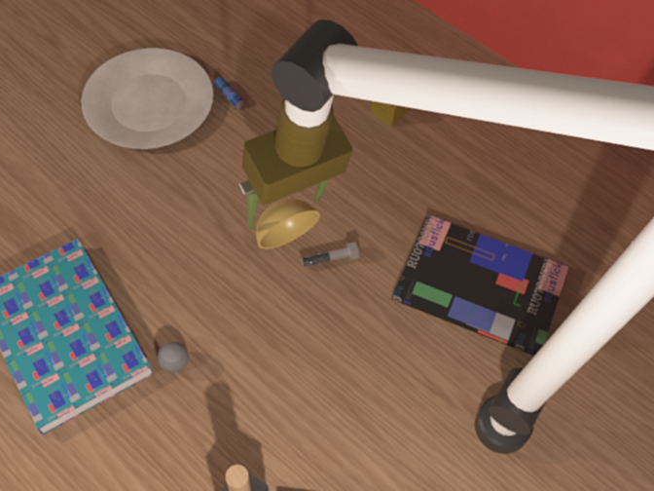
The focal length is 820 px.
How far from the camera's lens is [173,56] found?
1.44 metres

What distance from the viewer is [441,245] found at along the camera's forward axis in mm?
1265

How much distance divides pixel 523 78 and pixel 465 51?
904mm

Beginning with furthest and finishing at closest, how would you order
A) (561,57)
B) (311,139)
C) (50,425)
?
(561,57)
(50,425)
(311,139)

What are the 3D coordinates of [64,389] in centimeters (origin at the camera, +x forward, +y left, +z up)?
(111.3, 35.8, -19.6)

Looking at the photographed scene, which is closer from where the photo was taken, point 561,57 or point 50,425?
point 50,425

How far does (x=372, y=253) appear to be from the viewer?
126.9 centimetres

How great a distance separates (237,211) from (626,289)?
0.71 meters

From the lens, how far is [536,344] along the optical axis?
1187mm

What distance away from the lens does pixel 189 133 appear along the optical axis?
1350mm

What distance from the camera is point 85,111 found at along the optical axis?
1.37 meters

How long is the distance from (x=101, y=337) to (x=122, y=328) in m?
0.03

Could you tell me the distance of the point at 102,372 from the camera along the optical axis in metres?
1.13

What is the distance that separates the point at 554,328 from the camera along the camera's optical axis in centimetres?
121.6

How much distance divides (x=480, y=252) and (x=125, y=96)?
2.149 feet

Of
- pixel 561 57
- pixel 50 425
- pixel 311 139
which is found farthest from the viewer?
pixel 561 57

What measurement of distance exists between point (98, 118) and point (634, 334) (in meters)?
0.91

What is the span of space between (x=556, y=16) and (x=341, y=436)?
75.9 cm

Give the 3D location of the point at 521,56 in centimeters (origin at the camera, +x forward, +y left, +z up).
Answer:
(145.5, -34.2, 33.4)

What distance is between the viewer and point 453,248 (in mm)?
1263

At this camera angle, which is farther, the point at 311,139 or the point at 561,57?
the point at 561,57

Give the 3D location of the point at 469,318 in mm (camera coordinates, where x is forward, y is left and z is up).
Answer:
(1204, -208, -106)
